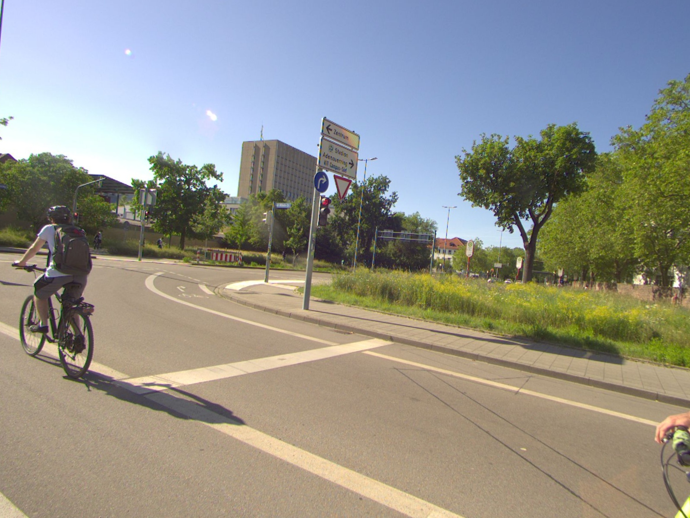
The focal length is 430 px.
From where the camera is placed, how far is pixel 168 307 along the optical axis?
10590 millimetres

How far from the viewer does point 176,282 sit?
16.2m

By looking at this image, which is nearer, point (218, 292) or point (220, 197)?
point (218, 292)

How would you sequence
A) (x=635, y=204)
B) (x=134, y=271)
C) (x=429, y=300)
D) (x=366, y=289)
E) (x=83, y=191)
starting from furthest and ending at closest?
(x=83, y=191) > (x=635, y=204) > (x=134, y=271) > (x=366, y=289) > (x=429, y=300)

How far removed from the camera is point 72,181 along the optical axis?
129 feet

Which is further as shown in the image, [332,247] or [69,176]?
[332,247]

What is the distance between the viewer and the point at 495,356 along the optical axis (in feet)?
28.1

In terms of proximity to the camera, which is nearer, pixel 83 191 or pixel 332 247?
pixel 83 191

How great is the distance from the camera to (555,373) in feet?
25.5

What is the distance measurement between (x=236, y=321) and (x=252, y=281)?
1016 centimetres

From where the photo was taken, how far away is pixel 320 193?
1214 centimetres

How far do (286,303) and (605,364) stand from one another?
28.3 ft

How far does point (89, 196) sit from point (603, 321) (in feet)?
158

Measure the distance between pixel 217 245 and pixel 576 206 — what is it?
178 feet

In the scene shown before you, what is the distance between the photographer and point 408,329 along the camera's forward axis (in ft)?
35.4

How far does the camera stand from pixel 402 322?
38.6 ft

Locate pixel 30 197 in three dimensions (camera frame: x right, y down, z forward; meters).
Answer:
(-28.23, -5.25, 38.95)

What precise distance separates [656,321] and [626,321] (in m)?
2.38

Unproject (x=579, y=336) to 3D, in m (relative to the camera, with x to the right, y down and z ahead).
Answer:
(6.08, 1.93, 10.85)

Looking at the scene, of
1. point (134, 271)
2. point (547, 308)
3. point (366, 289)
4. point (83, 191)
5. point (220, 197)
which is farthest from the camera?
point (220, 197)

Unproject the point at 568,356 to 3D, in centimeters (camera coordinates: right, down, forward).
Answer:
(498, 209, 934)

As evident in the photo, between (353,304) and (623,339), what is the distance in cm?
768

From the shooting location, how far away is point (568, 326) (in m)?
11.7
